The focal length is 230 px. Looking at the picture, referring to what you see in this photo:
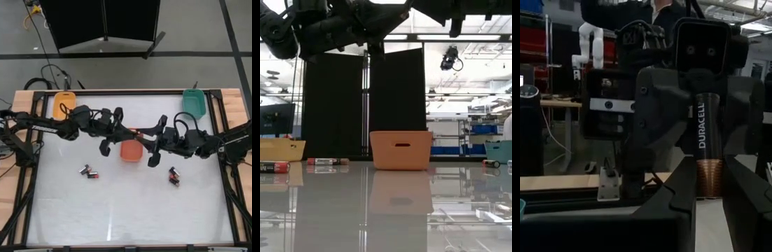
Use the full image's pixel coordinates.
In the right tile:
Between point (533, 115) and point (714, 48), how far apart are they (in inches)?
57.25

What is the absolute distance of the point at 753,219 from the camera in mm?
60

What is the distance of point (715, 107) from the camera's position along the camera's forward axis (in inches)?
4.06

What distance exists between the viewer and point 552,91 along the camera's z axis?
3291 millimetres

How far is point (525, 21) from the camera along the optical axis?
353.6cm

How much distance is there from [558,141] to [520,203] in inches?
105.31

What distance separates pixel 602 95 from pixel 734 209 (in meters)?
0.151

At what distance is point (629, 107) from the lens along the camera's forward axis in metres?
0.194

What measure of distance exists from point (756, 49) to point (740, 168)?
534.2cm

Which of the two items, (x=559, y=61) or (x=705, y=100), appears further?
(x=559, y=61)

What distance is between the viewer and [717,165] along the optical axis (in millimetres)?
94

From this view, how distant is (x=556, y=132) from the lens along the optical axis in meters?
3.292

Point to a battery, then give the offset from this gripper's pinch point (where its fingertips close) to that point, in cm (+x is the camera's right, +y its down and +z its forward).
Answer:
(709, 151), offset (-0.2, -0.9, -0.9)

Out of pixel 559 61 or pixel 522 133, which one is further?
pixel 559 61

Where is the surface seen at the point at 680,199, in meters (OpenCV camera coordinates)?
(0.010, 0.021, 0.065)

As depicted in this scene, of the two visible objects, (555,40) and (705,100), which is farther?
(555,40)

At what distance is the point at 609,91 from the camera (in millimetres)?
200

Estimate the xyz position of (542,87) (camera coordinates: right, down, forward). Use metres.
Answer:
(-1.372, -0.513, 3.338)
